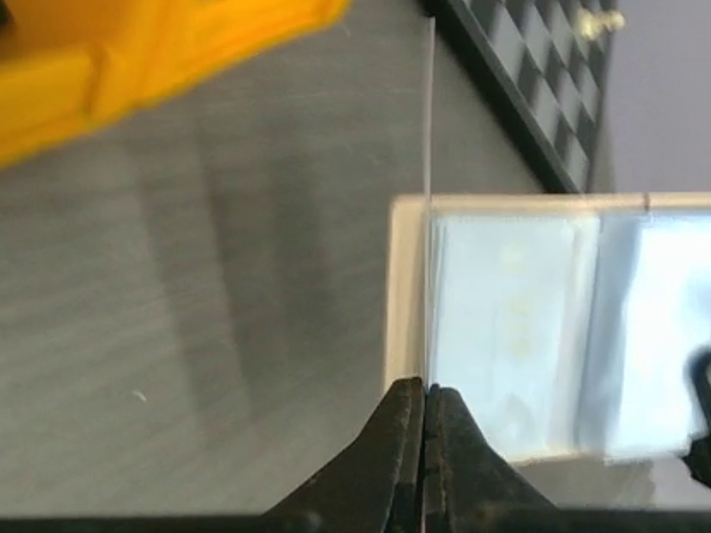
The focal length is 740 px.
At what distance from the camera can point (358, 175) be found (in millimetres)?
376

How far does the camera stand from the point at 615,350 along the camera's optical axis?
27.2 centimetres

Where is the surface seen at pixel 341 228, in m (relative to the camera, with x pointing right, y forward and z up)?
(-0.006, 0.363, 0.018)

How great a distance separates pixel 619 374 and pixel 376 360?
0.469ft

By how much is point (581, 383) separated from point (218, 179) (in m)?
0.16

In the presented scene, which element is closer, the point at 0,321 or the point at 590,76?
the point at 0,321

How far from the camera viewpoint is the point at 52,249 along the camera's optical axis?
0.24 meters

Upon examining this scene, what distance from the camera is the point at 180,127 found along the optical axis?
0.29 m

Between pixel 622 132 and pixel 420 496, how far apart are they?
716 mm

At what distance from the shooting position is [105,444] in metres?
0.26

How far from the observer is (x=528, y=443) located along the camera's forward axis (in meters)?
0.28

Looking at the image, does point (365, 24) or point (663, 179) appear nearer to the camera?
point (365, 24)

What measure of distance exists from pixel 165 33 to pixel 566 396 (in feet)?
0.61

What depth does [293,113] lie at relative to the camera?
33.7cm

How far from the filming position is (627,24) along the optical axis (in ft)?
2.33

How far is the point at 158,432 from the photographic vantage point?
27.2cm

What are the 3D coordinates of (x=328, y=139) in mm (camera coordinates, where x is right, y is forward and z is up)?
(-12, 357, 60)

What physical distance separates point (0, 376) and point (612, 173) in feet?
2.10

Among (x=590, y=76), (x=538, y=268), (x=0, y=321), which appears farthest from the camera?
(x=590, y=76)

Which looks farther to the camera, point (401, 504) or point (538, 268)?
point (538, 268)

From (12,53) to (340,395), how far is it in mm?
203

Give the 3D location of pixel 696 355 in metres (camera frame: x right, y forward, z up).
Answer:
(0.138, 0.286, -0.036)

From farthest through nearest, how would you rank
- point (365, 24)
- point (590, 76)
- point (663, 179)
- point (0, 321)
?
point (663, 179)
point (590, 76)
point (365, 24)
point (0, 321)
